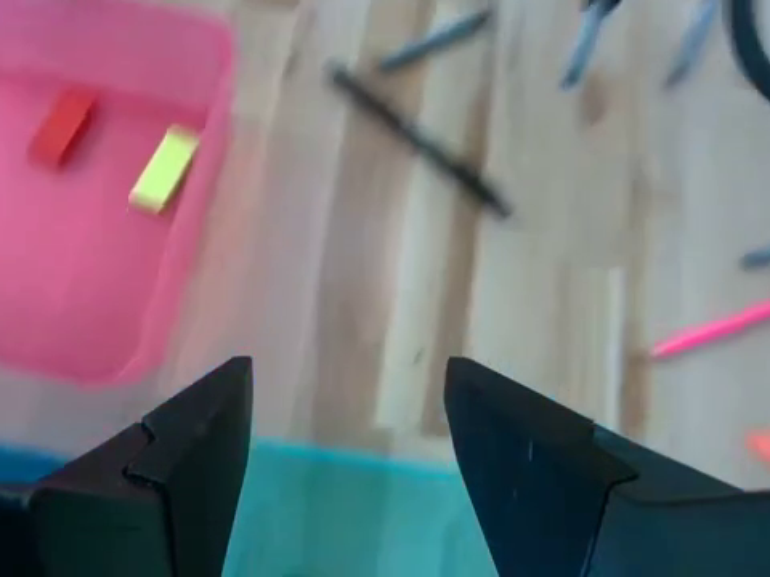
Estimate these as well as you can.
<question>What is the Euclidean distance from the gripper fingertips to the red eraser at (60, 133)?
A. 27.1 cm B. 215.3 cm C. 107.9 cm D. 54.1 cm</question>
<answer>A</answer>
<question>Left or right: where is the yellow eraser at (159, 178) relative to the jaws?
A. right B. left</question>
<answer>B</answer>
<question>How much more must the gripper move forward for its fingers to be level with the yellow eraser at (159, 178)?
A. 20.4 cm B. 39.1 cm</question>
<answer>A</answer>
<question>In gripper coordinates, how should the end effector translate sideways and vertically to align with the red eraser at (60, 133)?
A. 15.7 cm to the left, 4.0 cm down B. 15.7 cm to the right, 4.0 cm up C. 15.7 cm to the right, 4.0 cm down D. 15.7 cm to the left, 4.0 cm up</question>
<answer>D</answer>
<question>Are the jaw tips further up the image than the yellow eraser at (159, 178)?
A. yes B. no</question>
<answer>B</answer>
